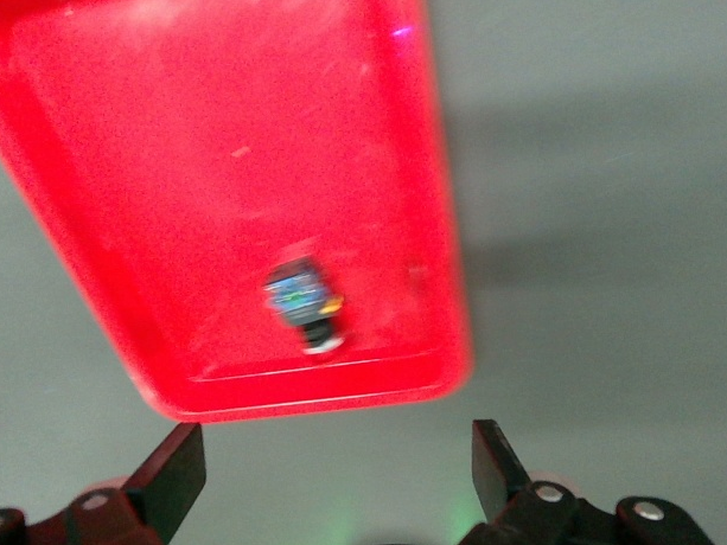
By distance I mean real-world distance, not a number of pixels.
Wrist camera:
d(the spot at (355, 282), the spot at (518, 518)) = 259 mm
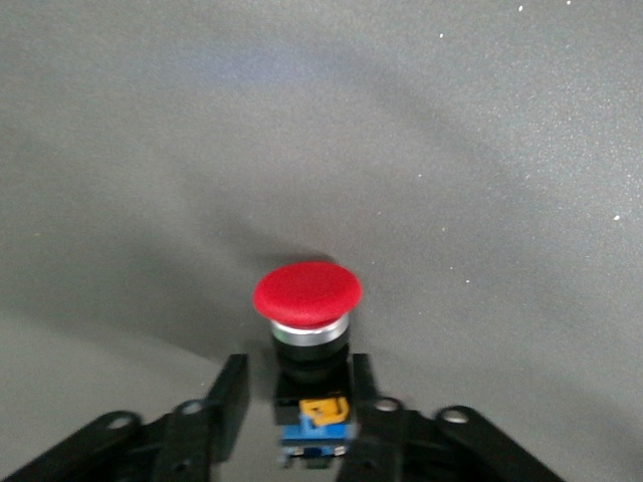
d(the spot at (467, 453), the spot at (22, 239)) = 182 mm
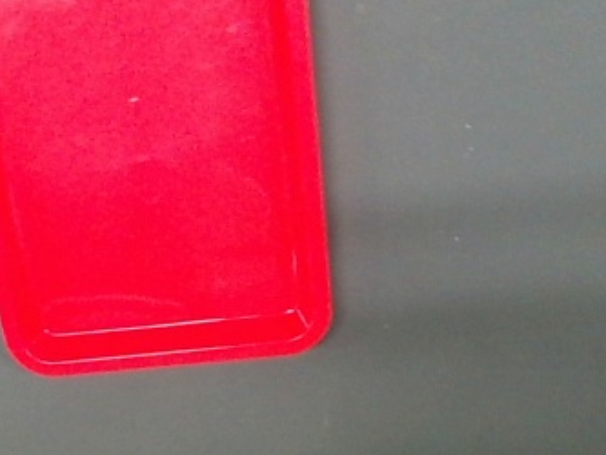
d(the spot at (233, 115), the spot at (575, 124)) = 250 mm
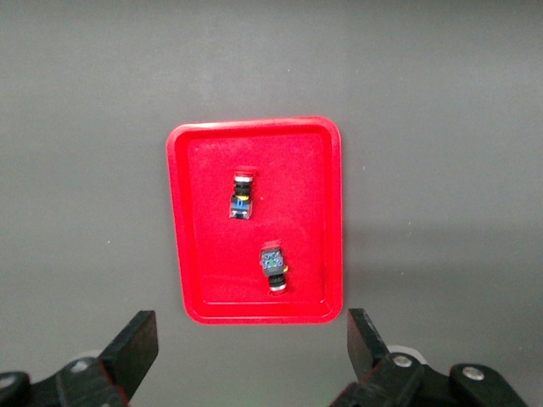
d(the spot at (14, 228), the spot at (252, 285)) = 437 mm
